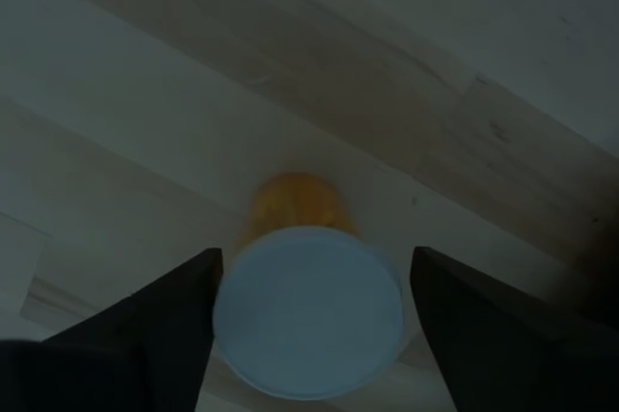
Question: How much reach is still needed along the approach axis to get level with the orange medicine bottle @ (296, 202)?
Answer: 2.0 centimetres

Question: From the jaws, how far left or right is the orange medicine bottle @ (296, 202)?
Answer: 0.6 centimetres to the left

